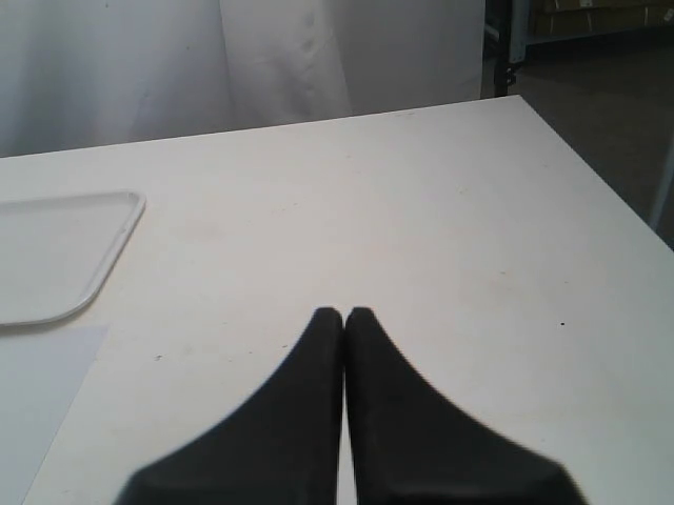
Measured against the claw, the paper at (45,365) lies left.
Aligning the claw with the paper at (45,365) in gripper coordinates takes 20.1 centimeters left and 14.3 centimeters down.
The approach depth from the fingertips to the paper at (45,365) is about 21.1 centimeters.
